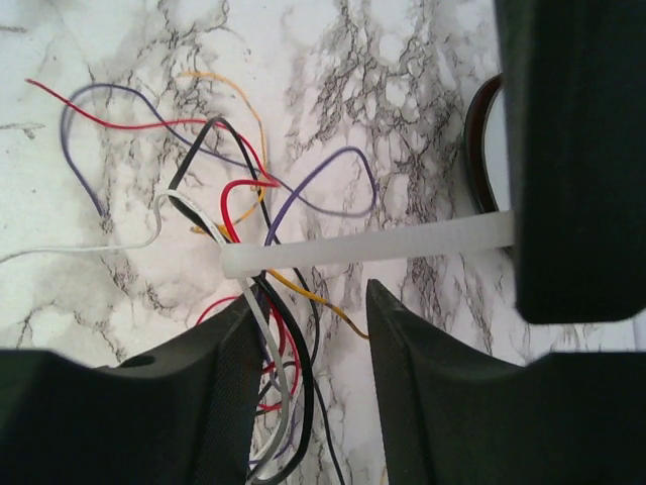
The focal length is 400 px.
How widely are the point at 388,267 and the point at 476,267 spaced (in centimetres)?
9.4

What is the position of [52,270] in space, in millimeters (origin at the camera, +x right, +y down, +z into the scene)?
(-142, 13, 204)

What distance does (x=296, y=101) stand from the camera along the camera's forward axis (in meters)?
0.291

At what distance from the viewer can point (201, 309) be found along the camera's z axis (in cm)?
23.4

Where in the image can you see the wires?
[275,384]

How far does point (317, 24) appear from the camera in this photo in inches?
12.31

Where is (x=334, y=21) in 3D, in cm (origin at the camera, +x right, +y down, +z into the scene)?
(0.8, -18.2, 32.1)

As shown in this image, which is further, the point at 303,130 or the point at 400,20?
the point at 400,20

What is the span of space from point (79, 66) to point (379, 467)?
262mm

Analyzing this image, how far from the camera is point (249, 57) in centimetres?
28.0

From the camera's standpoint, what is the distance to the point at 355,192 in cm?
30.0

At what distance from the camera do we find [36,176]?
209 millimetres

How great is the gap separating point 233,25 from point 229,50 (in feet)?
0.067

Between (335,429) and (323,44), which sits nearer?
(335,429)

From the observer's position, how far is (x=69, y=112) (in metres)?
0.221

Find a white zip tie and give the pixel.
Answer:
(374, 244)

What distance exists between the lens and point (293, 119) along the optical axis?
28.6 centimetres

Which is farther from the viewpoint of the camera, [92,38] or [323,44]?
[323,44]

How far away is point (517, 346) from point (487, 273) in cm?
7.0
